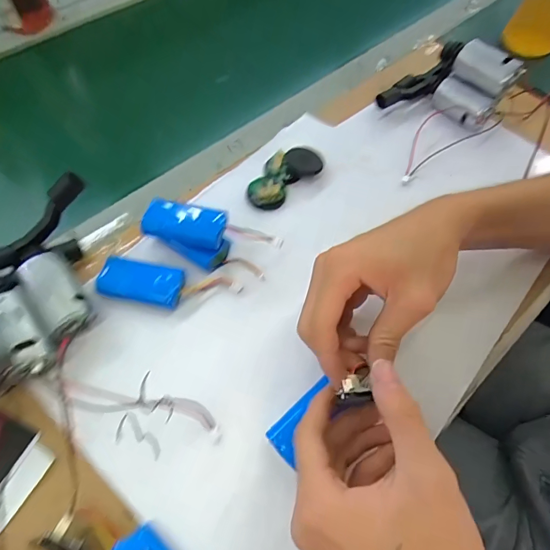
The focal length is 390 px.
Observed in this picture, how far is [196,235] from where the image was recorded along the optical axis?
12.67 inches

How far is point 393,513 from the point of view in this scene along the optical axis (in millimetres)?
188

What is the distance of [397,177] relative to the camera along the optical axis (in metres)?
0.41

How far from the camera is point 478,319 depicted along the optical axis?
0.34 metres

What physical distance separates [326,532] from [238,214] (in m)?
0.26

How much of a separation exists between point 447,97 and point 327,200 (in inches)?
7.20

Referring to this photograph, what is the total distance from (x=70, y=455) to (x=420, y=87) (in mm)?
483

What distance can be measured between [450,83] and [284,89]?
1.14 meters

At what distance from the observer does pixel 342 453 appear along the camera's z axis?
0.25 m

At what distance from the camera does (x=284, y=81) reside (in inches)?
54.43

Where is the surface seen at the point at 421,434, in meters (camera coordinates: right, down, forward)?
(0.077, 0.084, 0.204)

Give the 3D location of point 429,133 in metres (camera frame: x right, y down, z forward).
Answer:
(0.166, -0.152, 0.417)

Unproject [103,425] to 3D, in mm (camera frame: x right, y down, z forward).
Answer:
(-123, 108, 278)

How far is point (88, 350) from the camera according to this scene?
0.31 meters

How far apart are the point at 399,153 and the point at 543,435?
0.34 m

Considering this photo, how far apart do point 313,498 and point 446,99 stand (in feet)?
1.35

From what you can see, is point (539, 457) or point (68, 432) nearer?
point (68, 432)

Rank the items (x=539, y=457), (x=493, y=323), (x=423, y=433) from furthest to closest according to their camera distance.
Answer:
(x=539, y=457) → (x=493, y=323) → (x=423, y=433)

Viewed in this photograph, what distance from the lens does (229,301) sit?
332mm

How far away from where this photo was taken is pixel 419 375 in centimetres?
36.1

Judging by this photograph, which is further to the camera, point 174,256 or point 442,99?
point 442,99

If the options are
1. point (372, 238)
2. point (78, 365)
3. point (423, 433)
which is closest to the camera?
point (423, 433)
